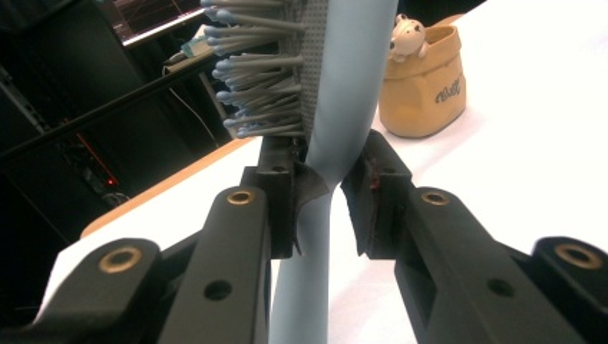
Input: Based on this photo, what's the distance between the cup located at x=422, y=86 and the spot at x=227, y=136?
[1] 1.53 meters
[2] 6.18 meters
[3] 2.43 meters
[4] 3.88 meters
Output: 1
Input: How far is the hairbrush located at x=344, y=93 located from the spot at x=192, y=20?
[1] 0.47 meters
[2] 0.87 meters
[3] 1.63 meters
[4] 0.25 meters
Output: 3
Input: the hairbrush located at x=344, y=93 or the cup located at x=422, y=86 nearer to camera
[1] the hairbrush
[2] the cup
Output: 1
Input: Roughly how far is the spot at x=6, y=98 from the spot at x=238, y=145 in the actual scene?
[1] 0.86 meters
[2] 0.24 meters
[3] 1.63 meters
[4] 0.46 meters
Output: 3
